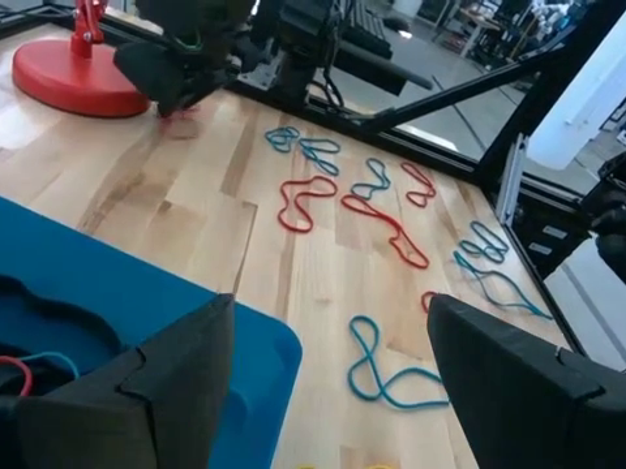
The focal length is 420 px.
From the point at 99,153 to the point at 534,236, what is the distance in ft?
2.458

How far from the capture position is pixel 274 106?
0.714 m

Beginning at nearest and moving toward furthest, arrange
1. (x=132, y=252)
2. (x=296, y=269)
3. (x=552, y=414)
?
(x=552, y=414) → (x=132, y=252) → (x=296, y=269)

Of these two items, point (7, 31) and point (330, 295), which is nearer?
point (330, 295)

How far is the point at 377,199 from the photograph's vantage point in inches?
23.56

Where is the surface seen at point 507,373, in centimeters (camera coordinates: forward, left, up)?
(7.4, -3.4, -2.4)

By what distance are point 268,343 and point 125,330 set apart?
0.092 m

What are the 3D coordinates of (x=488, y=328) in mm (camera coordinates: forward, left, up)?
(84, -35, -19)

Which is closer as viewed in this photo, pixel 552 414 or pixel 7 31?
pixel 552 414

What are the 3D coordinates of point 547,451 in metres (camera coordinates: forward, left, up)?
(0.065, -0.036, -0.033)

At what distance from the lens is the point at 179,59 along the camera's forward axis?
18.79 inches

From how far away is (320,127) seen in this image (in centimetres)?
72.2

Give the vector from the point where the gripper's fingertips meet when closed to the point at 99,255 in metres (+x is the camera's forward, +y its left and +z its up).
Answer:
(0.126, 0.128, 0.008)

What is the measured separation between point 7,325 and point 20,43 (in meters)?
0.458

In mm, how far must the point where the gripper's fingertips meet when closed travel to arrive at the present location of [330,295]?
294

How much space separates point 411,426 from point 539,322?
0.276 metres

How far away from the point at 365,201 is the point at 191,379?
1.719ft

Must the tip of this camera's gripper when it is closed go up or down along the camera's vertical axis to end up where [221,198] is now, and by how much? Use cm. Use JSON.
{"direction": "up", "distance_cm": 5.9}

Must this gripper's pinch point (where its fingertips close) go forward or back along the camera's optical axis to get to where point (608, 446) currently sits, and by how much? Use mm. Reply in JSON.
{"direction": "back", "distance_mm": 55}

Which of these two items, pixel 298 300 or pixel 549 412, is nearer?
pixel 549 412

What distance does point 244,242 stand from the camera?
41.4 centimetres

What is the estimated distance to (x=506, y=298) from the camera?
0.520m

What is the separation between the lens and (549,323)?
0.515 m

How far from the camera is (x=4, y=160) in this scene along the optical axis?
0.362 m

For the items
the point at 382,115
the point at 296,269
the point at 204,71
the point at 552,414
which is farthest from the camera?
the point at 382,115

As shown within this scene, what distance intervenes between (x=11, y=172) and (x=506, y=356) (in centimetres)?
41.3

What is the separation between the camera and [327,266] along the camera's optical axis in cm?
43.6
